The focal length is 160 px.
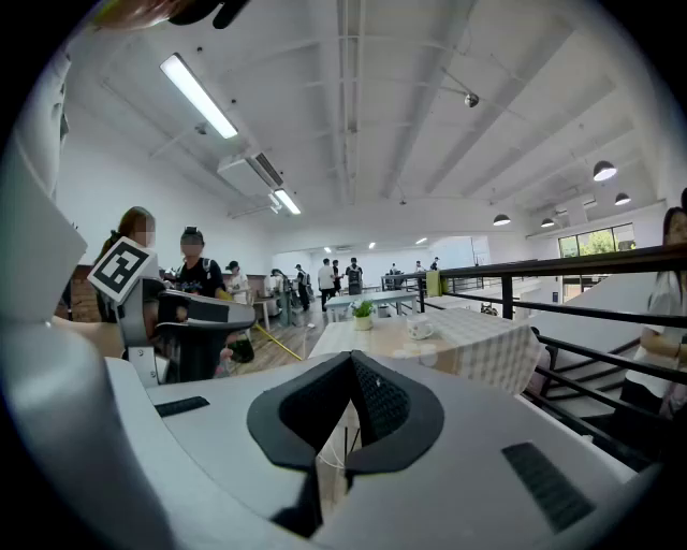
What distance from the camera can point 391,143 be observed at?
2.677 meters

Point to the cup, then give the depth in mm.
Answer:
[419,330], 647 mm

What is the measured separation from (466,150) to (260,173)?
13.634ft

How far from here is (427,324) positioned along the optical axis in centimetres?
64.6

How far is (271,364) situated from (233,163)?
2.829m

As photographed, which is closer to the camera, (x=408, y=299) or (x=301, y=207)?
(x=408, y=299)

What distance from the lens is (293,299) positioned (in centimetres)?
429.3

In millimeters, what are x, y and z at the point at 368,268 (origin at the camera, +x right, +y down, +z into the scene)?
(619, -216, 5292)

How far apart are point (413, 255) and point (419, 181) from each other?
7.618ft

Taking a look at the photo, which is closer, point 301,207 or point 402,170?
point 402,170

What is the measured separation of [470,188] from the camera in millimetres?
4084

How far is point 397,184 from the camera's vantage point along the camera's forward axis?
13.555 ft

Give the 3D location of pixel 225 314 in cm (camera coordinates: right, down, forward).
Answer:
(-12.8, 4.1, 14.1)

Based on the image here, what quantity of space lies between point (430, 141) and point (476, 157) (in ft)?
4.493

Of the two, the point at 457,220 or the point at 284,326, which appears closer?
the point at 284,326

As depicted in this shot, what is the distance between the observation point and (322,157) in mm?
2821

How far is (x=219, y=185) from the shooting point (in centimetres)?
250.7

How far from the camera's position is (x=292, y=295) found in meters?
4.206
